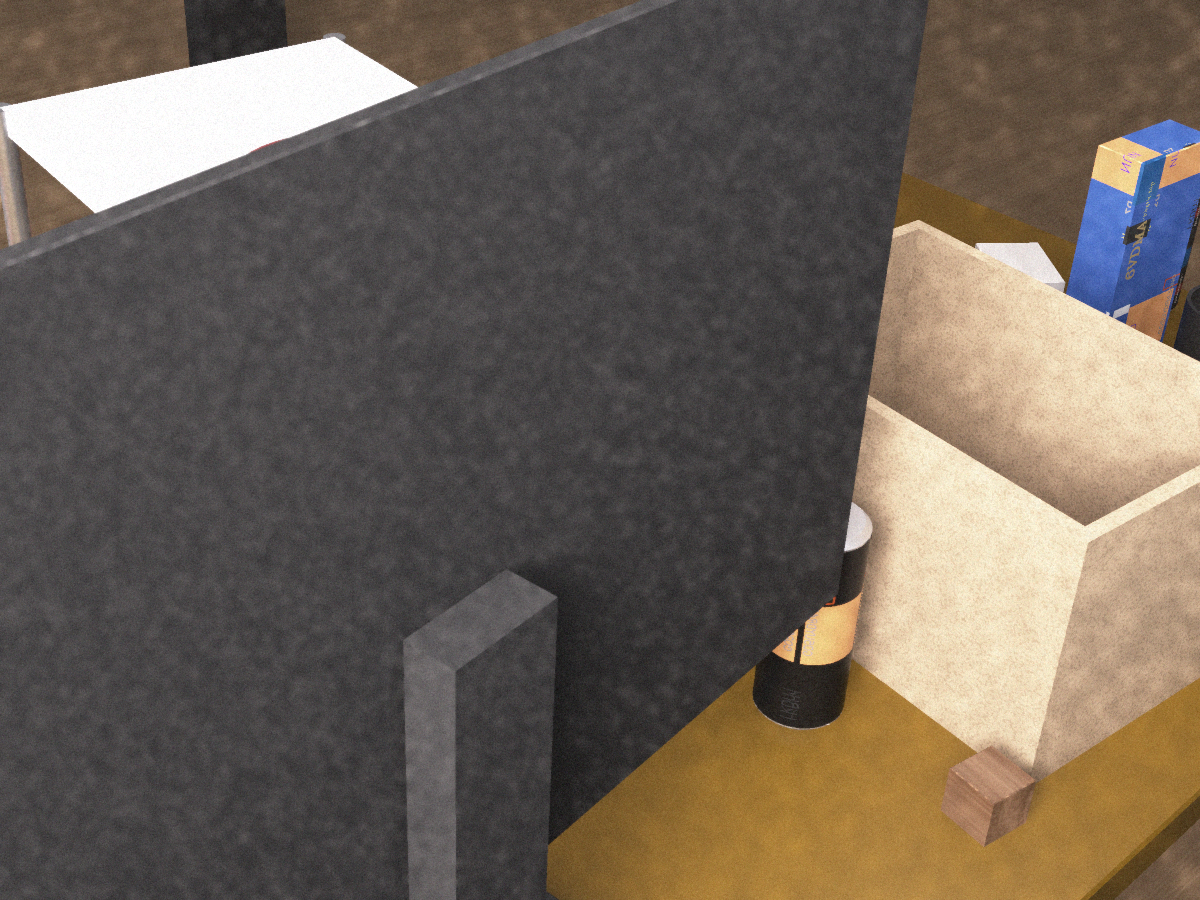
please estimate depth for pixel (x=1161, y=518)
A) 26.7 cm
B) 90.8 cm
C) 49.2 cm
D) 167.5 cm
B
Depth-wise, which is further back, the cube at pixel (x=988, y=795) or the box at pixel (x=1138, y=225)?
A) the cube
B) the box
B
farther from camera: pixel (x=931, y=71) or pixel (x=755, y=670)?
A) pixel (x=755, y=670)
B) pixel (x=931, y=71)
B
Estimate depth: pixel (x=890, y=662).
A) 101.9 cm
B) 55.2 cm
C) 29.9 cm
A
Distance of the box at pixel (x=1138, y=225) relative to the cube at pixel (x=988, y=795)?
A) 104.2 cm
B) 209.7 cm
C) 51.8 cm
C
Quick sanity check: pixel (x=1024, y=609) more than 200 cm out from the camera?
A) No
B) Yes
A
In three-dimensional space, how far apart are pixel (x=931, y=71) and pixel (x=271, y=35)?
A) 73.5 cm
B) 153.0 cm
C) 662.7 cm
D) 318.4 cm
B
